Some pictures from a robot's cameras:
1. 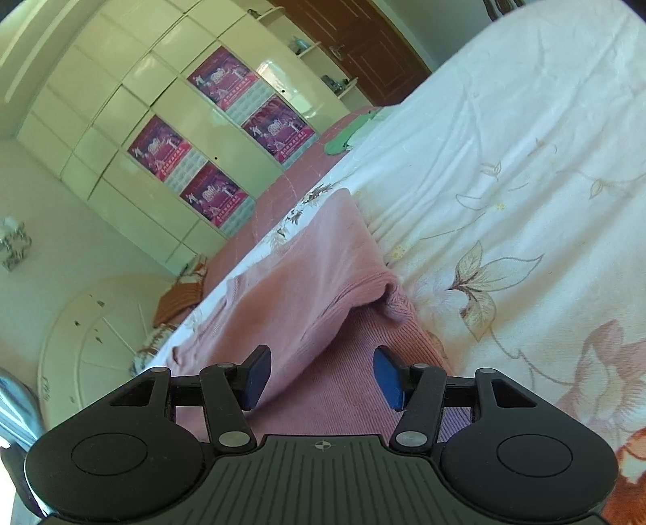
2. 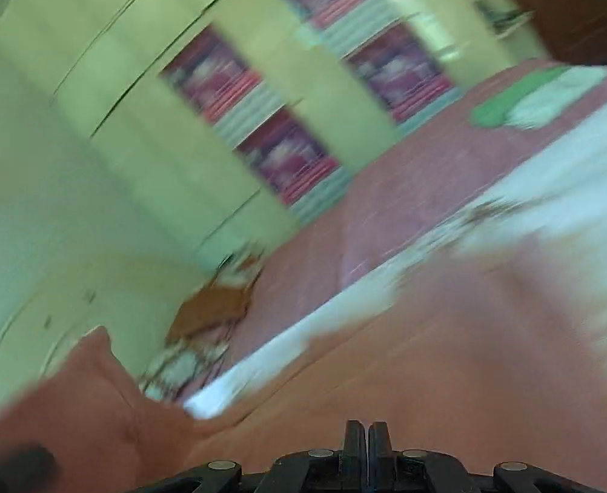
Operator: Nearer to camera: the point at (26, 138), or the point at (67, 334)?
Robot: The point at (67, 334)
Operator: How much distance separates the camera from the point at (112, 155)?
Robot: 243.2 centimetres
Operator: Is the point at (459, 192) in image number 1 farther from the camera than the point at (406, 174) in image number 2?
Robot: No
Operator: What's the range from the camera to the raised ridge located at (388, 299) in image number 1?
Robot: 16.4 centimetres
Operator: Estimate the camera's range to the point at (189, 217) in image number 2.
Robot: 256.4 centimetres
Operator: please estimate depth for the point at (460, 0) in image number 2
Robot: 198.9 centimetres
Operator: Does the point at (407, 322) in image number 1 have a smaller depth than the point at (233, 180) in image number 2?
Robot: Yes
